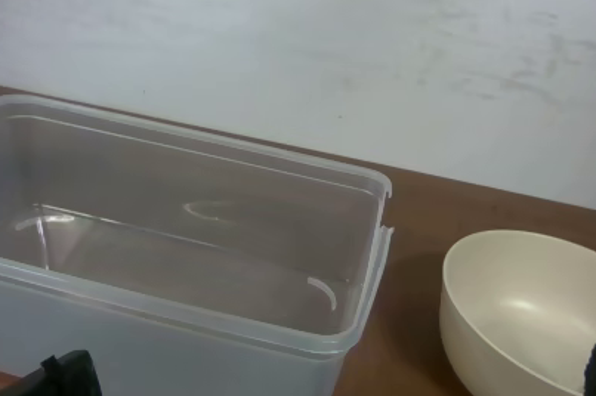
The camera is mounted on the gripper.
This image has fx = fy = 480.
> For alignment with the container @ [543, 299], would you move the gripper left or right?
Right
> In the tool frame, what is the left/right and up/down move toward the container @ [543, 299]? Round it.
17 centimeters to the right, 17 centimeters down
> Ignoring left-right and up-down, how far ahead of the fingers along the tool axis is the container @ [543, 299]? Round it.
25 centimeters
